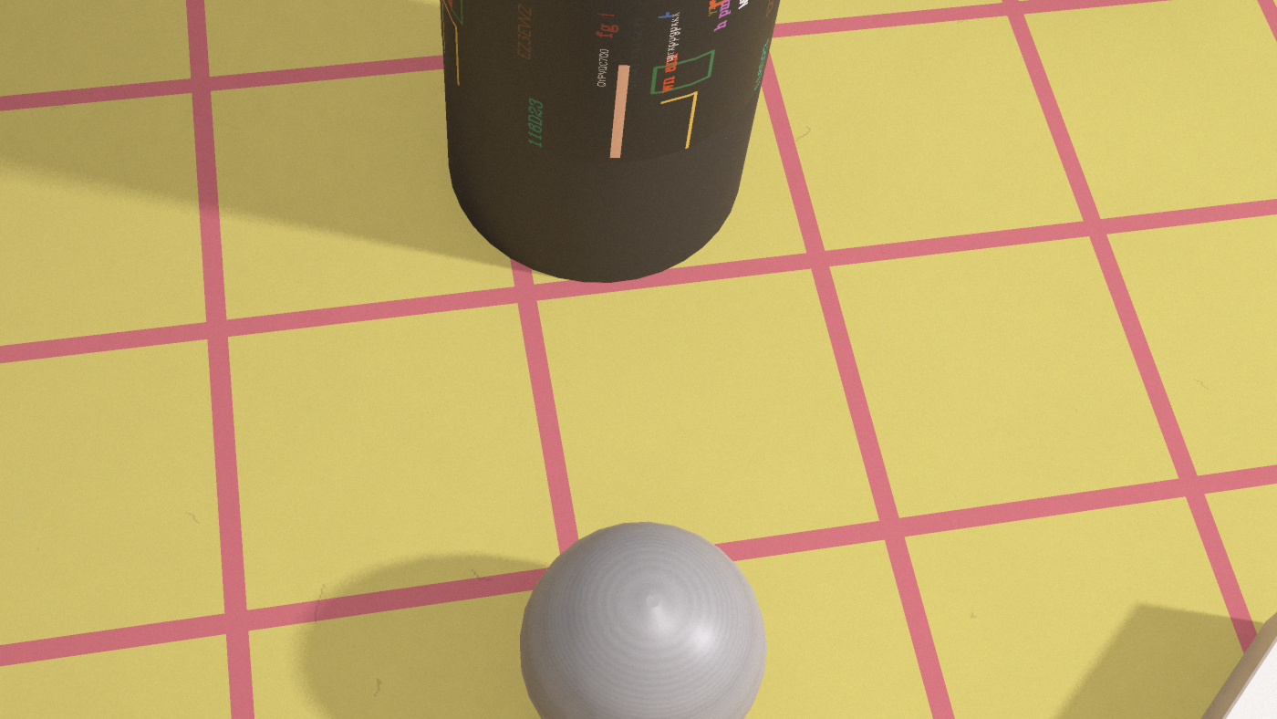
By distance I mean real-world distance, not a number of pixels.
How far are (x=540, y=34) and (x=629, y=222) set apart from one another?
0.05m

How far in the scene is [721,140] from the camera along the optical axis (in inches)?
11.64

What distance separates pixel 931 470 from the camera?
0.31m

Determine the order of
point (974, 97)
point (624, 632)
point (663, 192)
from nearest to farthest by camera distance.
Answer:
point (624, 632) → point (663, 192) → point (974, 97)

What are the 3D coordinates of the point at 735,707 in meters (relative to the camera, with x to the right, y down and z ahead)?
(0.015, 0.054, 0.253)

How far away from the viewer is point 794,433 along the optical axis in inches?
12.13

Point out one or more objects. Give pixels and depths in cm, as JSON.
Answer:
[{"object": "ball", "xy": [642, 630], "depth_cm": 24.6}]

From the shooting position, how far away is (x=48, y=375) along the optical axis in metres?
0.30

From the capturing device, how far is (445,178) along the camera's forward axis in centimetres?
33.1

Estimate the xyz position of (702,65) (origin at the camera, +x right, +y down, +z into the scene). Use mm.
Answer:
(11, -48, 270)

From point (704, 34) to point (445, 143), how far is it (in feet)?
0.29

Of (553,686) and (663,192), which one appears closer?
(553,686)

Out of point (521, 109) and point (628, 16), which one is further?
point (521, 109)

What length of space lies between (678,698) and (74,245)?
6.04 inches

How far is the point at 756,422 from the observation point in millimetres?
309

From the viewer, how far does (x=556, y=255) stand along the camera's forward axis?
0.31 m

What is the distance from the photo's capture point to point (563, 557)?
261 mm

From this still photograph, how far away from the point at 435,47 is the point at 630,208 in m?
0.07
